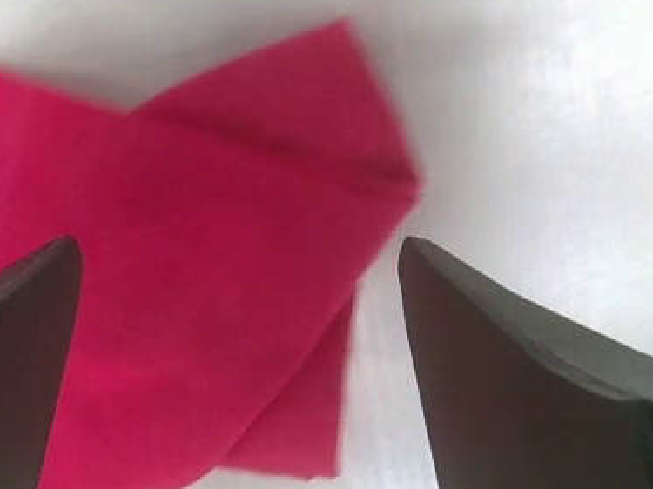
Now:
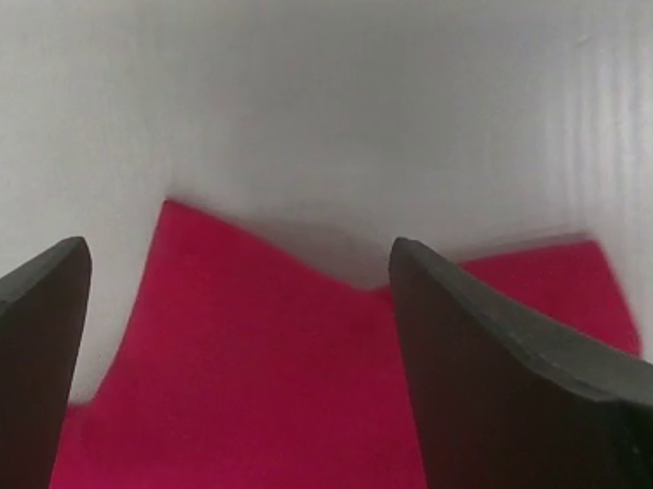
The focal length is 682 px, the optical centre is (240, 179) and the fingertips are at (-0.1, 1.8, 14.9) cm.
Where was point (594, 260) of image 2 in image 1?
[344, 47]
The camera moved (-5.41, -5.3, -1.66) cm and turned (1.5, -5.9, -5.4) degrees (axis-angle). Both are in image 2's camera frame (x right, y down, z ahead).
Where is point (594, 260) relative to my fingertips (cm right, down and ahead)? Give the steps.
Match in image 1: (344, 47)
Lens distortion: small
With the camera's turn undone = (344, 47) rotated by (-1.5, 5.9, 5.4) degrees = (428, 77)
Disparity in y = 77 - 260 = -183 px
Pixels from centre = 77 - 179 = -102 px
Depth = (focal length * move down - pixels from centre * move ahead) / disparity = (682 * (-5.3) - (-102) * (-1.66)) / (-183) = (-3614.6 - 169.32) / (-183) = -3783.92 / (-183) = 20.7 cm
Right of the camera ≈ 10.9 cm
Down from the camera ≈ 2.5 cm
From the fingertips = (right, down, depth) - fingertips = (10.9, 2.5, 20.7) - (-0.1, 1.8, 14.9) = (11.0, 0.7, 5.8) cm
If I closed now, would that point be between the fingertips? no
